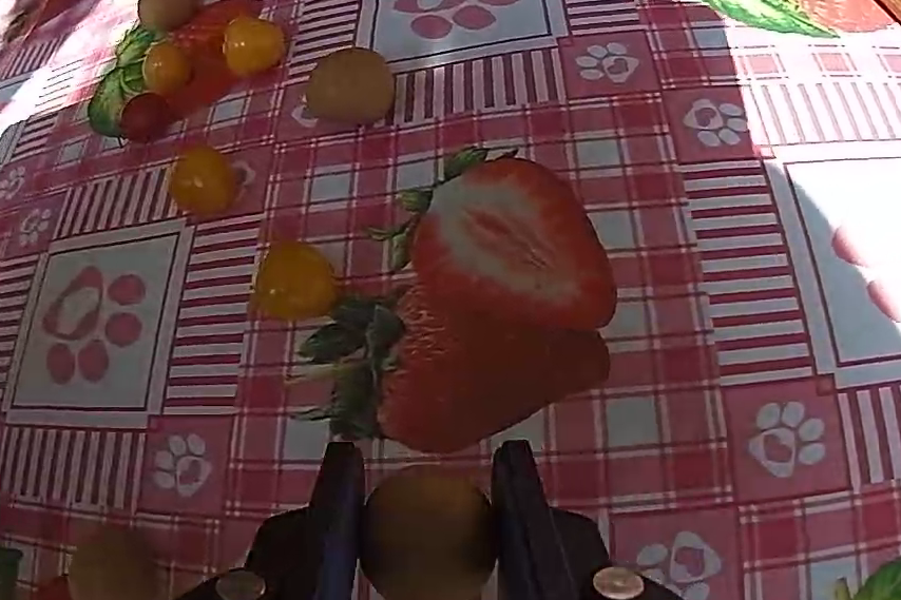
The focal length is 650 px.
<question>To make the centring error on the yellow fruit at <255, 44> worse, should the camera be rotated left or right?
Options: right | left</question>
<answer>right</answer>
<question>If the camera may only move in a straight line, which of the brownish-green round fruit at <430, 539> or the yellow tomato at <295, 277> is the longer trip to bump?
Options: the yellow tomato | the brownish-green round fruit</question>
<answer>the yellow tomato</answer>
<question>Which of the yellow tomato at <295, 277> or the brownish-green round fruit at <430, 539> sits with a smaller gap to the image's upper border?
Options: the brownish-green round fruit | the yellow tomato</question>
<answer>the yellow tomato</answer>
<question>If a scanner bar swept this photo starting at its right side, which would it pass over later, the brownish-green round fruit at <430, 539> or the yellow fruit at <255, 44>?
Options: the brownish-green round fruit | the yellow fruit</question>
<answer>the yellow fruit</answer>
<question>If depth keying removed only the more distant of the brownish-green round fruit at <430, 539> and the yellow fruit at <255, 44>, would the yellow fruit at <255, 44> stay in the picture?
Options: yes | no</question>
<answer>no</answer>
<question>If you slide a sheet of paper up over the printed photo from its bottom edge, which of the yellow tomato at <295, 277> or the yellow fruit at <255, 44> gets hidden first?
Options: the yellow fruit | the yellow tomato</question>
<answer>the yellow tomato</answer>
